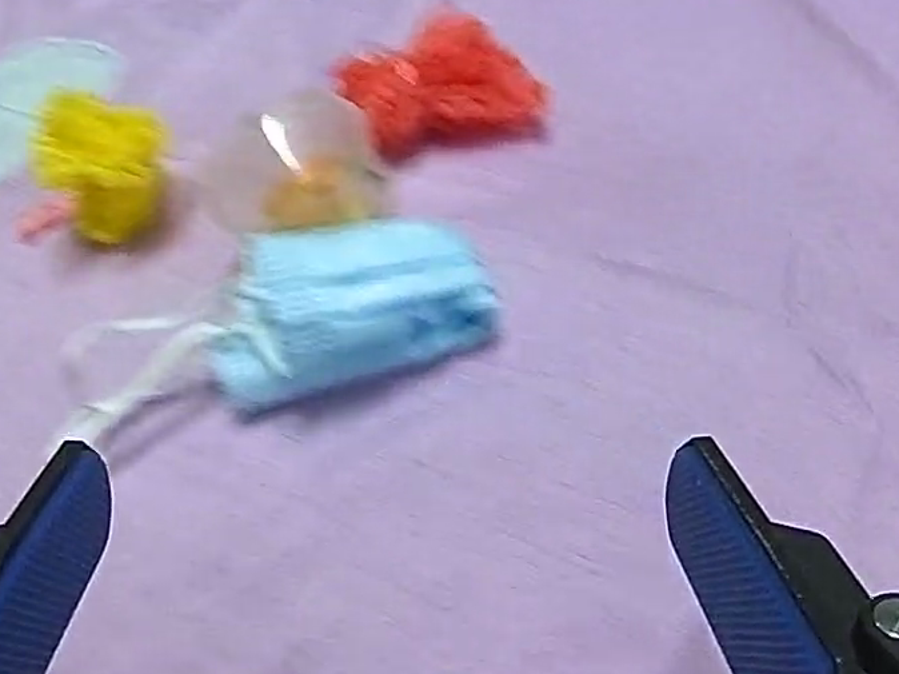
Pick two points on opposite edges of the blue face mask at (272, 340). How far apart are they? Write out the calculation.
True span ≈ 4.3 cm
Edges: (245, 243), (290, 403)
Apparent span = √((290 − 245)² + (403 − 243)²) = 166 px
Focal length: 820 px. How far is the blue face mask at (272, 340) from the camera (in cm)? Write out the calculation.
Depth = focal length × true span / apparent span = 820 × 4.3 / 166 = 21.2 cm
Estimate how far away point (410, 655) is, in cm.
15.8
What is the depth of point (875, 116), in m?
0.25
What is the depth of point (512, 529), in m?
0.18
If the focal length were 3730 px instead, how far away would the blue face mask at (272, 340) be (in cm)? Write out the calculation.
Depth = focal length × true span / apparent span = 3730 × 4.3 / 166 = 96.6 cm
